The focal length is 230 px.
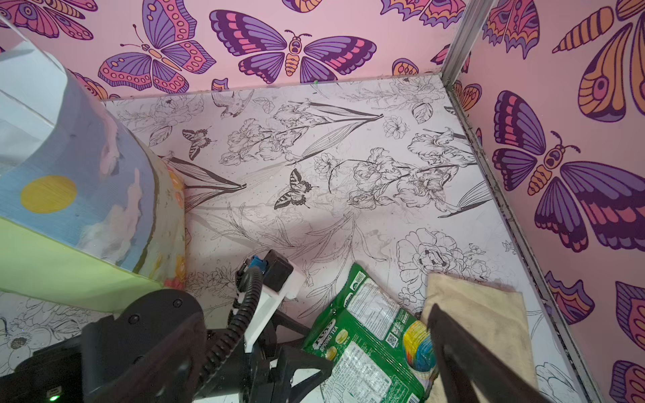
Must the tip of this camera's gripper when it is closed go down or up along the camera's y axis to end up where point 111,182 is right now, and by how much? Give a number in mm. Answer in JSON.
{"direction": "up", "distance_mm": 65}

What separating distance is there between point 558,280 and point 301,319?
0.409 metres

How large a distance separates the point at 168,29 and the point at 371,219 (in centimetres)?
58.2

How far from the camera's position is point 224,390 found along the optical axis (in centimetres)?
22.1

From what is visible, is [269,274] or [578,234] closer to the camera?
[269,274]

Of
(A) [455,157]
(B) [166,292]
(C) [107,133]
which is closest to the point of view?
(B) [166,292]

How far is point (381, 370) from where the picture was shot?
27.2cm

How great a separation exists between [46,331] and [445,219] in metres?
0.659

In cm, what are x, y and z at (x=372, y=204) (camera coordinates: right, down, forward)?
(10.2, 1.2, 41.7)

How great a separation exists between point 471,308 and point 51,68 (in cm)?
52.4

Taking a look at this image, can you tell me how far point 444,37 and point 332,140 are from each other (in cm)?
36.4

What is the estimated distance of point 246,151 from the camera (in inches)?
19.31

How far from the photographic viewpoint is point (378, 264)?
36.8 centimetres

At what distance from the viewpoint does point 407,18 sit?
1.656 ft

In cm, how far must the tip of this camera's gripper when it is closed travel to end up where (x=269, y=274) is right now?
15.7

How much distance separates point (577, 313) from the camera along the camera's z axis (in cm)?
33.4

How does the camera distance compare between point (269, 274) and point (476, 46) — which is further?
point (476, 46)

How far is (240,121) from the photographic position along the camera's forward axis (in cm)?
53.3

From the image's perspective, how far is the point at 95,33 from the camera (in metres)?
0.502

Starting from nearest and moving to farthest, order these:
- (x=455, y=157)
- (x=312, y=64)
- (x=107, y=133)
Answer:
(x=107, y=133), (x=455, y=157), (x=312, y=64)

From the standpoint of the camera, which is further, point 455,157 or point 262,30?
point 262,30

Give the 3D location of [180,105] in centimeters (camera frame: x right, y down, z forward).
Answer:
(-34.2, -21.5, 57.1)

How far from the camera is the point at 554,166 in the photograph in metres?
0.355

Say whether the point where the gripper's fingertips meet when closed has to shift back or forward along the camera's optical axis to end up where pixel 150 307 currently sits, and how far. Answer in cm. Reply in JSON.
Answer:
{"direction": "forward", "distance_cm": 7.5}

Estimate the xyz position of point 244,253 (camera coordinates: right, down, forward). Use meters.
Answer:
(-0.124, 0.088, 0.388)

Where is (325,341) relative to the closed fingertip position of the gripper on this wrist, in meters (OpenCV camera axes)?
(0.011, 0.126, 0.205)

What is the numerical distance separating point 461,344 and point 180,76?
0.732 meters
